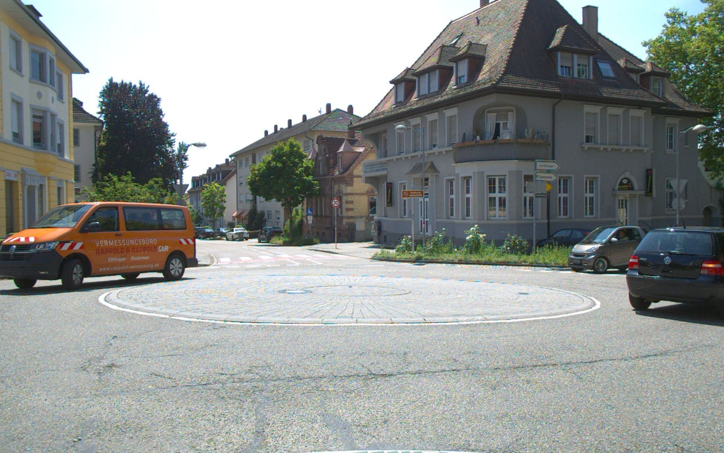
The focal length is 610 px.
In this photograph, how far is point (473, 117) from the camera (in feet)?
110

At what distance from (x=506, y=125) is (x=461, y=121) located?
8.08 feet

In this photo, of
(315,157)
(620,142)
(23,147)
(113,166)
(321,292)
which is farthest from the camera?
(315,157)

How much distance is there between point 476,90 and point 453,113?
11.1 feet

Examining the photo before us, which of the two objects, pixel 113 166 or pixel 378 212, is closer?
pixel 378 212

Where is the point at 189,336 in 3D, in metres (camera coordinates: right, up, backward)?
(-2.19, -1.33, -7.82)

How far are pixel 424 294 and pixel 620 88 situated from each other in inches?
1094

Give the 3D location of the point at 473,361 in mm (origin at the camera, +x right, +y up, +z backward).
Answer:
(1170, -1342, -6416)

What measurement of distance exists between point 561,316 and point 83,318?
734 cm

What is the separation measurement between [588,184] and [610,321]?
100.0ft

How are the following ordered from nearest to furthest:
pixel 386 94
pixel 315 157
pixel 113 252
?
pixel 113 252 < pixel 386 94 < pixel 315 157

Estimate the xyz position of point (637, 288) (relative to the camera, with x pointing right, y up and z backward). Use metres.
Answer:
(4.55, -0.98, -10.10)

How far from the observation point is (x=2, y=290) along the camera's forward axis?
13999 millimetres

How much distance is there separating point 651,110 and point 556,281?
2569 cm

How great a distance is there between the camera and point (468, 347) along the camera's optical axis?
280 inches

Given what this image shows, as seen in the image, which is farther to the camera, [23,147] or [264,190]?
[264,190]

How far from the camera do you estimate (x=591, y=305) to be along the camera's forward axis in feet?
36.3

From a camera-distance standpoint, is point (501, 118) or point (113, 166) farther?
point (113, 166)

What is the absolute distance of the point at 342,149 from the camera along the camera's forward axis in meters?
53.5

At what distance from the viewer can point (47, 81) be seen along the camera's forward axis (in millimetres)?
34069

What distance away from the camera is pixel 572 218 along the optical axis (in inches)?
1338

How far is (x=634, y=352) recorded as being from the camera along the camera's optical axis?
704cm

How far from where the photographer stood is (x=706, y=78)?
42220 millimetres
